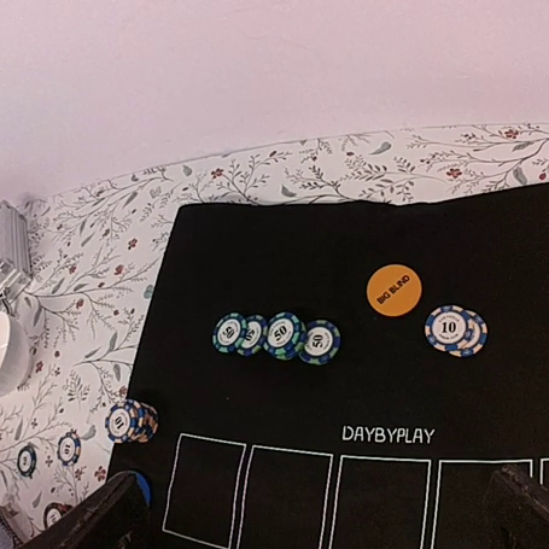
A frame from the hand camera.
Question: aim check on the orange Big Blind disc at <396, 284>, tolerance 4.6cm
Answer: Nope.

Question: How far ahead of your fingertips is the orange Big Blind disc at <396, 284>, counting only the way the gripper faces? [cm] Tell me briefly.
Answer: Roughly 26.0cm ahead of the tips.

